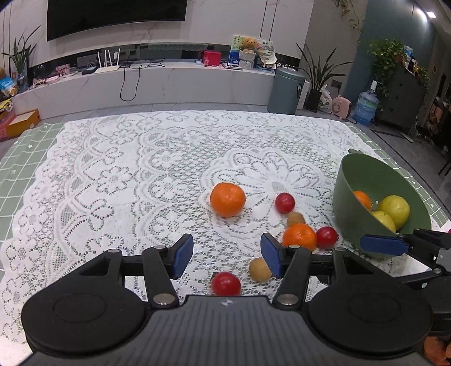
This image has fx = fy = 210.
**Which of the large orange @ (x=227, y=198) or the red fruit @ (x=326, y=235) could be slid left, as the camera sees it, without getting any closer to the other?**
the large orange

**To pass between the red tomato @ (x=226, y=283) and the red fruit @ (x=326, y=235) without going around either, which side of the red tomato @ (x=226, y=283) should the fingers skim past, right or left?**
right

